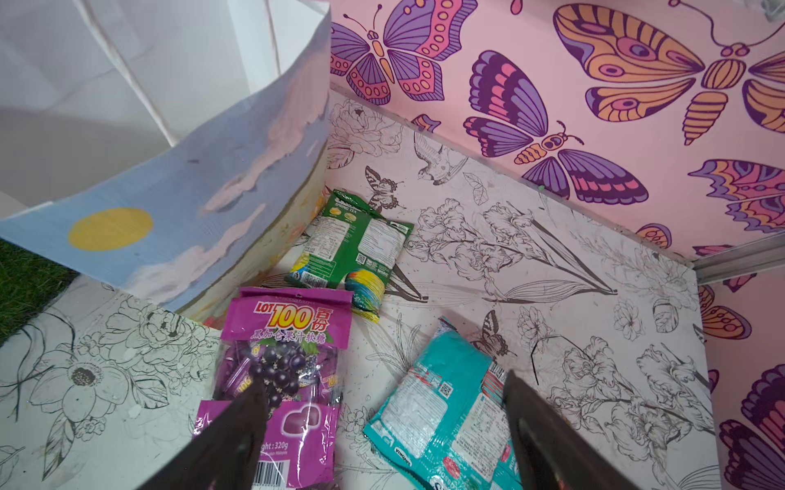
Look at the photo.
Prompt: If the robot exchanged the positions of the teal packet near [446, 408] and the purple grape pouch near [284, 365], would the purple grape pouch near [284, 365] appear on the left or right of the teal packet near [446, 408]?
Response: right

Prompt: If something is placed just right of the teal packet near [446, 408] in the picture, is it on the side of the teal packet near [446, 408] that faces the purple grape pouch near [284, 365]?
Response: no

